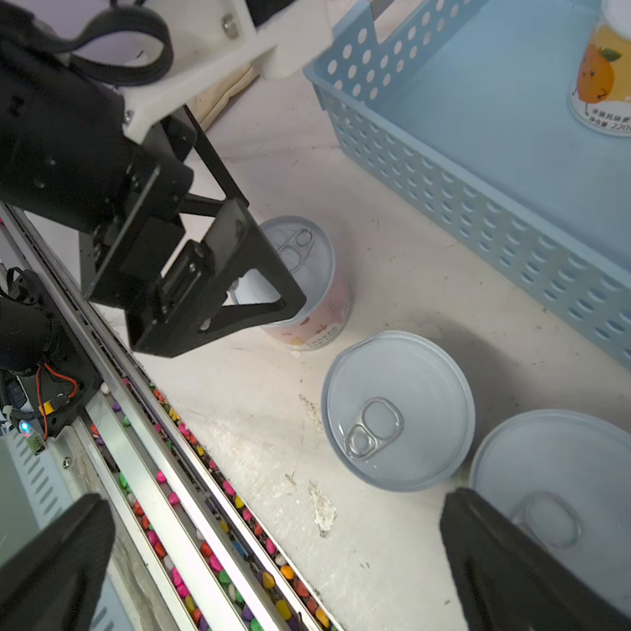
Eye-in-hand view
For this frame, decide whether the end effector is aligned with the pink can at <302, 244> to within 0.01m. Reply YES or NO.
NO

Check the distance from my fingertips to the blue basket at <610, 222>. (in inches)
10.6in

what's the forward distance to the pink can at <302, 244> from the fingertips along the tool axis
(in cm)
16.6cm

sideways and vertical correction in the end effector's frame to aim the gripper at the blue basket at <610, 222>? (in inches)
8.3in to the right, 1.3in up

